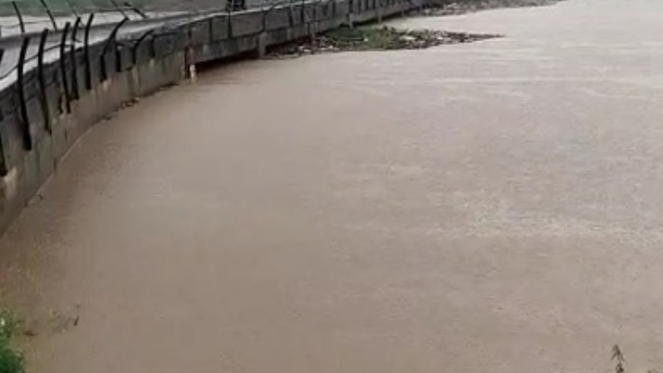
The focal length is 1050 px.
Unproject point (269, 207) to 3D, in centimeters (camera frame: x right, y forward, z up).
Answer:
(-55, 939, -18)

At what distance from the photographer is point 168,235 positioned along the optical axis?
337 inches

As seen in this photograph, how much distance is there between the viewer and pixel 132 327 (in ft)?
21.5

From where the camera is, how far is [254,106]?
15253 mm

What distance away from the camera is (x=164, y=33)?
57.9ft

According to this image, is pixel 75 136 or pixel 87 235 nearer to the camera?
pixel 87 235

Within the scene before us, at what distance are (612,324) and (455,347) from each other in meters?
1.06

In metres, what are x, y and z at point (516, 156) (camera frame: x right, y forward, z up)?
(1.99, 11.30, 0.32)

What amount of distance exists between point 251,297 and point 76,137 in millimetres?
6487

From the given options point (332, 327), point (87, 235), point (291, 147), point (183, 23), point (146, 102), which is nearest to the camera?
point (332, 327)

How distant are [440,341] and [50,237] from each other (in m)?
3.91

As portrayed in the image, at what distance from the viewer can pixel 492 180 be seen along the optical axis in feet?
33.7

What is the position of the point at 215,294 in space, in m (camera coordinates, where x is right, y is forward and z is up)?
(-0.78, 7.09, -0.73)

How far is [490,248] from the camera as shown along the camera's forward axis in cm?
803

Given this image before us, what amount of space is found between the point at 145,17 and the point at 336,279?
17.5m

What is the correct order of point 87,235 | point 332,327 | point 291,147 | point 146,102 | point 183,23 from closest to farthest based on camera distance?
point 332,327 < point 87,235 < point 291,147 < point 146,102 < point 183,23

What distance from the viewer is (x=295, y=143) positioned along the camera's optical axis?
1232cm

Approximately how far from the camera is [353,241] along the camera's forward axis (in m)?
8.33

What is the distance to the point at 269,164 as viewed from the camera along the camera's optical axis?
36.6 feet

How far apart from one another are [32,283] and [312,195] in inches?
118

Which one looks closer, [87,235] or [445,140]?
[87,235]

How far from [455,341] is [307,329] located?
0.92m

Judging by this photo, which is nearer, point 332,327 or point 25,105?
point 332,327
